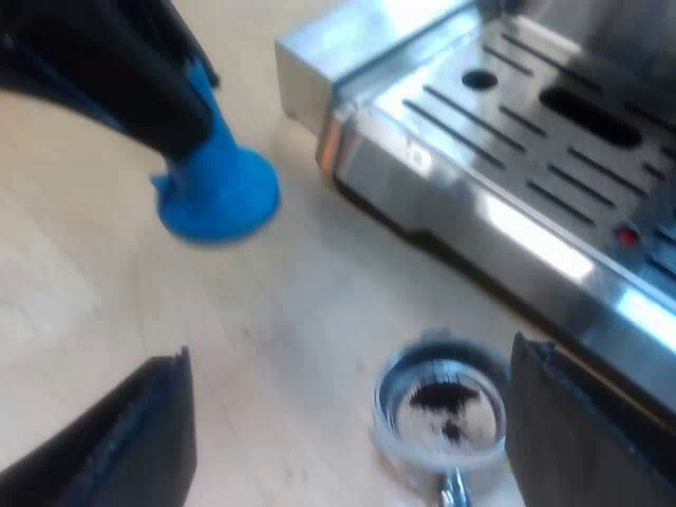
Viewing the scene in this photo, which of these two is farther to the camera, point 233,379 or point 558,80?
point 558,80

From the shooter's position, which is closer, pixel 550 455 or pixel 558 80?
pixel 550 455

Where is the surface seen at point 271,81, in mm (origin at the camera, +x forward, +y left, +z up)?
(437, 51, 124)

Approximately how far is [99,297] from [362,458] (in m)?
0.157

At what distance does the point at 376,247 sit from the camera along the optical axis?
350 mm

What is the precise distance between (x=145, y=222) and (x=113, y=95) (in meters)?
0.163

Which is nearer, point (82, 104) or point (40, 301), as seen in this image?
point (82, 104)

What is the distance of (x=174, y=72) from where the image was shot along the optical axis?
0.716 feet

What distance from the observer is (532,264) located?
0.934 ft

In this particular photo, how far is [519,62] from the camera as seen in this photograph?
1.159 ft

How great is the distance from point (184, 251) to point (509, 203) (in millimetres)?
172

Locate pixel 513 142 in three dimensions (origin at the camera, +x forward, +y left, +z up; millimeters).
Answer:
(316, -81, 60)

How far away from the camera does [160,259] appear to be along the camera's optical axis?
1.134ft

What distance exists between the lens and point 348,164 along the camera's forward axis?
1.116 ft

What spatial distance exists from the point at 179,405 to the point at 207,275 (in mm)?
236

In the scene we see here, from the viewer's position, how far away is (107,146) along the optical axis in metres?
0.398

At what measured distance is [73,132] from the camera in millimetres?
406

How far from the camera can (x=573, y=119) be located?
0.326 m

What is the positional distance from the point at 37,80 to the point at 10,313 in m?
0.169

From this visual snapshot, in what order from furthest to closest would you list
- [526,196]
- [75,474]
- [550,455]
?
[526,196], [550,455], [75,474]

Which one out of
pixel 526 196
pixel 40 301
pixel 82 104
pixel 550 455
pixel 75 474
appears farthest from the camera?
pixel 40 301

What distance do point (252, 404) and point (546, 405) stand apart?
0.210 m

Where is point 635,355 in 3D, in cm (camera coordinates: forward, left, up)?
(26.8, -11.9, -3.7)
